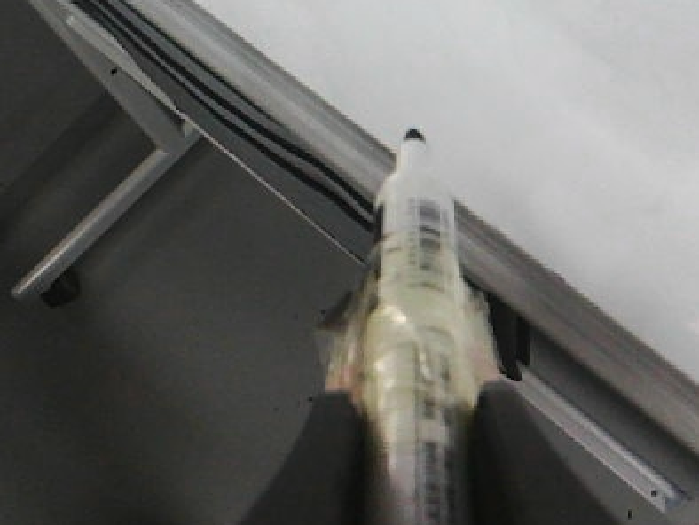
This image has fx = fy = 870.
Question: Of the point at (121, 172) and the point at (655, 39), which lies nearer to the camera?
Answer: The point at (655, 39).

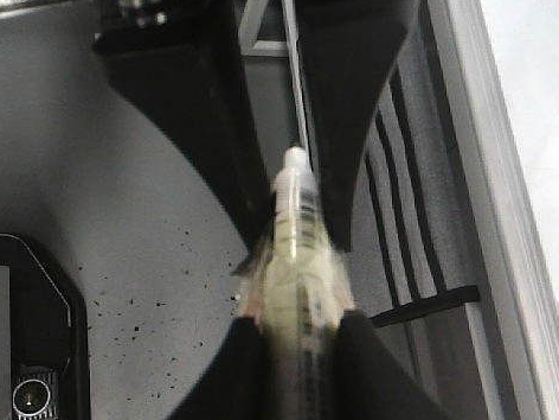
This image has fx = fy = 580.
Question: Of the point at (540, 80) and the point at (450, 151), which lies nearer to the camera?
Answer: The point at (540, 80).

